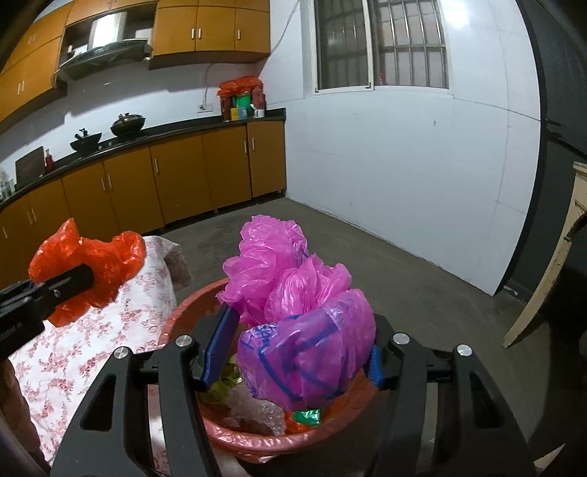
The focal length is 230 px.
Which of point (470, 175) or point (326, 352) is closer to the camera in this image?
point (326, 352)

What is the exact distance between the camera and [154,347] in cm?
22.4

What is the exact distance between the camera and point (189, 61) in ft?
4.84

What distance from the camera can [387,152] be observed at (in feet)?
3.92

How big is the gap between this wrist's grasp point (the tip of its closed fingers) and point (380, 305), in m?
0.92

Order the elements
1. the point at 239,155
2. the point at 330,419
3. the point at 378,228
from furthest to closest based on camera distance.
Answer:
the point at 239,155, the point at 378,228, the point at 330,419

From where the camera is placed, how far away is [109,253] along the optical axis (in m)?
0.13

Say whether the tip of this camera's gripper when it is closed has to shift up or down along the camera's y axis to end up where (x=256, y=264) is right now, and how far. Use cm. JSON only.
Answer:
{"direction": "up", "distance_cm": 2.3}

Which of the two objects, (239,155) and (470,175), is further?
(239,155)

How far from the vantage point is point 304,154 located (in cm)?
179.9

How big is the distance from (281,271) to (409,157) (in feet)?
4.16

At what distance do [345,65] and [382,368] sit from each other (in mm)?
1969

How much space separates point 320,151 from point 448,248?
1.14 m

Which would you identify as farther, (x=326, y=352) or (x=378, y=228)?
(x=378, y=228)

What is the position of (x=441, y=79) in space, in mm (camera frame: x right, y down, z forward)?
(887, -954, 878)

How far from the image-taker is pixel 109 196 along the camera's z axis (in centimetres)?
121.8

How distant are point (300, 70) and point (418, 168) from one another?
1.24m

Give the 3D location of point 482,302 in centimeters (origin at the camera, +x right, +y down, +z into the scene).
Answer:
(97.3, 33.0, 82.2)

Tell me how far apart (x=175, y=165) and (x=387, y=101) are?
1509 millimetres

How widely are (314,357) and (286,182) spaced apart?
2140 mm

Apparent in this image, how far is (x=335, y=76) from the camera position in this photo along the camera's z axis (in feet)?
4.90

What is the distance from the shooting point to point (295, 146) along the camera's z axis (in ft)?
6.10

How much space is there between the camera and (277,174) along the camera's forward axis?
2.05 metres

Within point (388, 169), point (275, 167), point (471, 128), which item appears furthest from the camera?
point (275, 167)

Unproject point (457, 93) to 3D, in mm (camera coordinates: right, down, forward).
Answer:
(800, -706, 708)

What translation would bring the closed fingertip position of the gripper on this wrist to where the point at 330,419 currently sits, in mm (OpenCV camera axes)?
(33, 127, 24)

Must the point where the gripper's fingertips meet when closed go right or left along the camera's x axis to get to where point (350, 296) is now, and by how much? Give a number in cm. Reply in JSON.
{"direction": "right", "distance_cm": 2.3}
